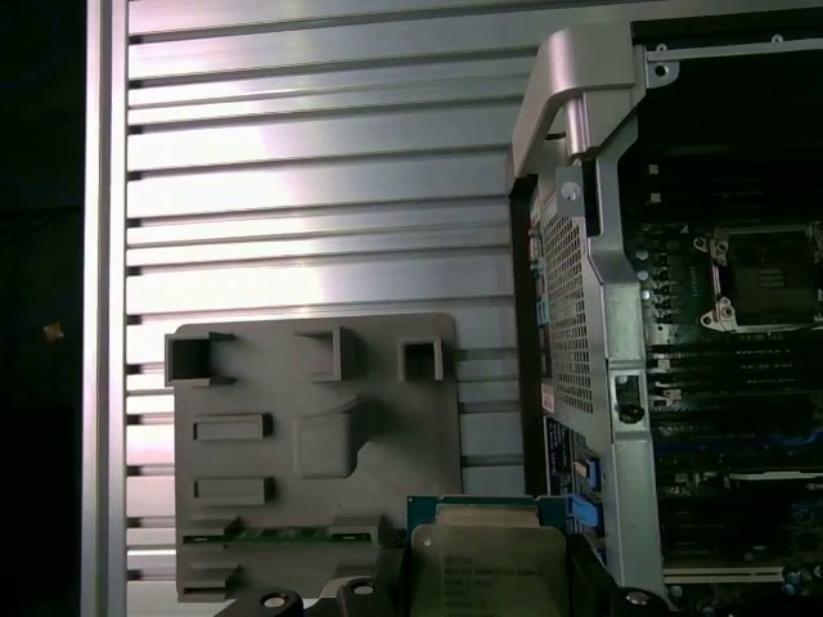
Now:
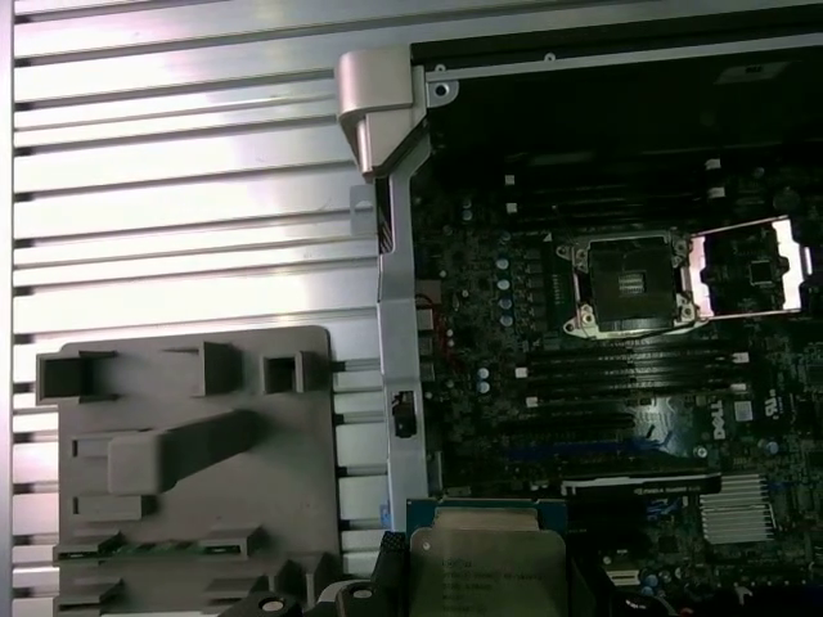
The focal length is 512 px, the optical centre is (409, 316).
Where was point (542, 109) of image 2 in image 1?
[730, 96]
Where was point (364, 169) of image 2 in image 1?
[574, 149]
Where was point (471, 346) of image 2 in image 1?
hidden
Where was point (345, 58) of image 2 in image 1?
[557, 36]
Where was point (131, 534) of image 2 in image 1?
[251, 519]
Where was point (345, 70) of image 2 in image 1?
[557, 48]
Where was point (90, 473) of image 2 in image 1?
[210, 457]
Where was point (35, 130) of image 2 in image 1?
[150, 108]
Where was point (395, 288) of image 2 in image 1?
[612, 271]
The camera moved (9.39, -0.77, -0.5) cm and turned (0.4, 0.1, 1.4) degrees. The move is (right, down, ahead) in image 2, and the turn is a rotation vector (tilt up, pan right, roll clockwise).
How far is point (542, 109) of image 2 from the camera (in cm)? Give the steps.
In image 1: (730, 96)
Lens distortion: small
With the camera's turn undone = (730, 96) rotated by (-0.4, -0.1, -1.4) degrees = (722, 93)
Parallax in x = 722 - 542 = 180 px
Pixels from centre = 722 - 409 = 313 px
Depth = (focal length * move right - pixels from centre * move ahead) / parallax = (512 * 9.39 - 313 * (-0.5)) / 180 = (4807.68 - (-156.5)) / 180 = 4964.18 / 180 = 27.6 cm
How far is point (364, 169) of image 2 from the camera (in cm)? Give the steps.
In image 1: (574, 149)
Lens distortion: small
With the camera's turn undone = (574, 149) rotated by (-0.4, -0.1, -1.4) degrees = (569, 149)
Parallax in x = 569 - 364 = 205 px
Pixels from centre = 569 - 409 = 160 px
Depth = (focal length * move right - pixels from centre * move ahead) / parallax = (512 * 9.39 - 160 * (-0.5)) / 205 = (4807.68 - (-80)) / 205 = 4887.68 / 205 = 23.8 cm
